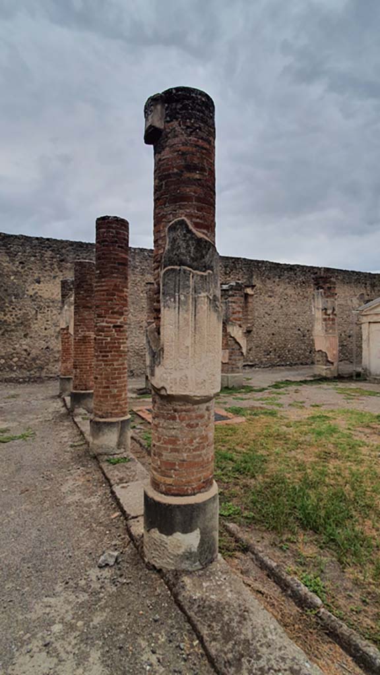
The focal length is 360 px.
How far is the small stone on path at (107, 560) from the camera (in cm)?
295.1
